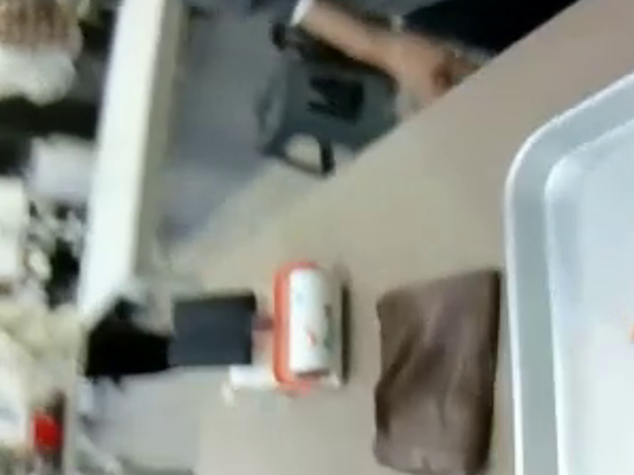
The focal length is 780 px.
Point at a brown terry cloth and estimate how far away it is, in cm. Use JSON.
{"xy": [441, 324], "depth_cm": 62.2}
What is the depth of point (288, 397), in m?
0.886
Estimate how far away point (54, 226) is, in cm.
458.3
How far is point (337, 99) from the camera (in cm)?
225.9
